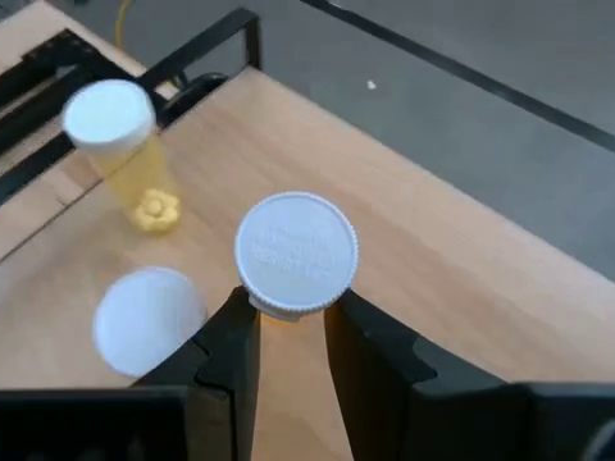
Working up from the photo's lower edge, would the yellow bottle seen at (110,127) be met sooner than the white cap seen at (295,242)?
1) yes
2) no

2

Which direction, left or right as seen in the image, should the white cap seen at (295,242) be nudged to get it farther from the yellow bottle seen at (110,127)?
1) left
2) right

2

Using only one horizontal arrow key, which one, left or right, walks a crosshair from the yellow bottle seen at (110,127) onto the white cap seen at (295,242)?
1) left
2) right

2

